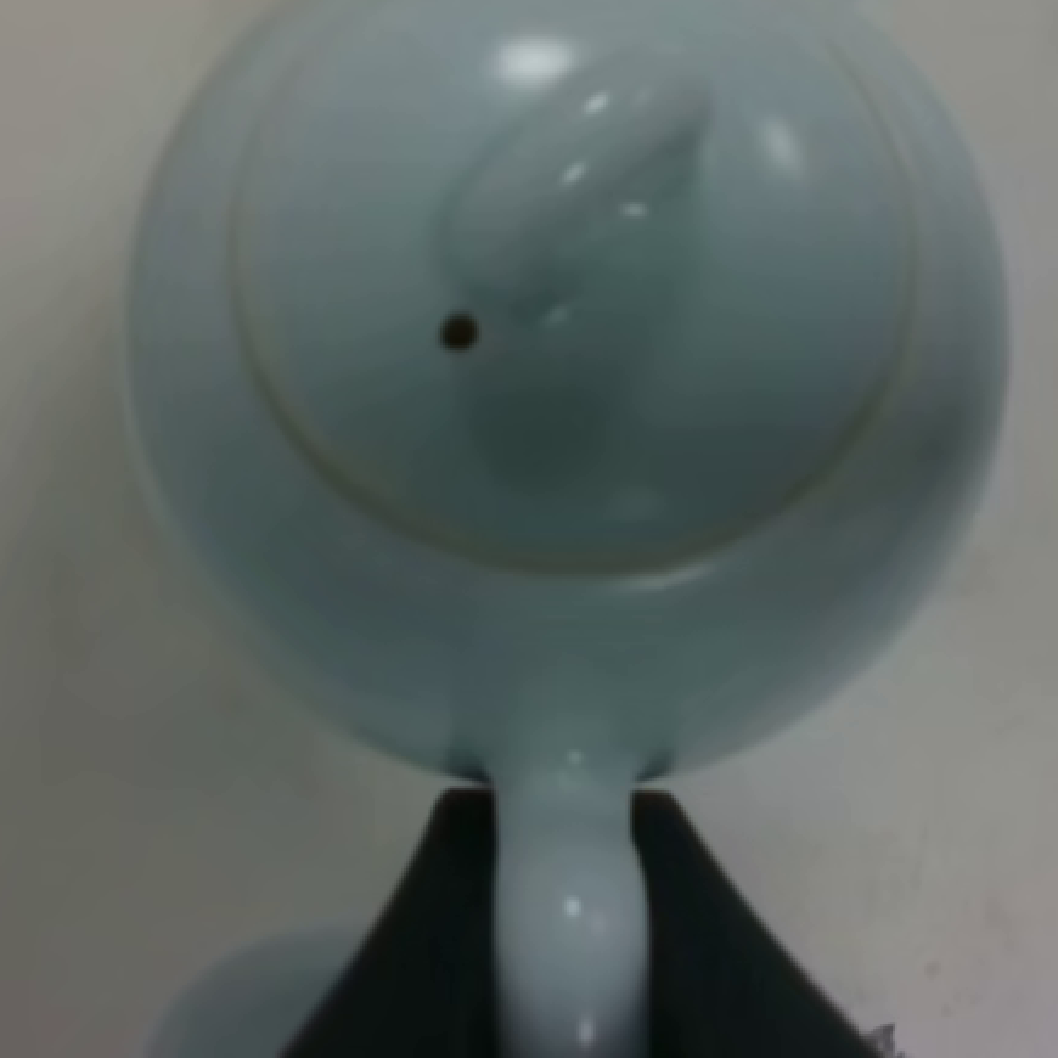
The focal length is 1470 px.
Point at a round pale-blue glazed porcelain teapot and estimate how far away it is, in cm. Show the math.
Position in the image: (657, 426)
Endpoints: (255, 661), (977, 187)
Size in pixels = √((977 - 255)² + (661 - 187)²) = 864 px
Actual size ≈ 13.8 cm
Depth = focal length × actual size / size in pixels = 1470 × 13.8 / 864 = 23.5 cm
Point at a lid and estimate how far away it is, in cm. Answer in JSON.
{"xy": [699, 224], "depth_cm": 22.8}
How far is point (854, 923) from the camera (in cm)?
22.1
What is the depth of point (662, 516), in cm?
22.4
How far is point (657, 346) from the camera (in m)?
0.23
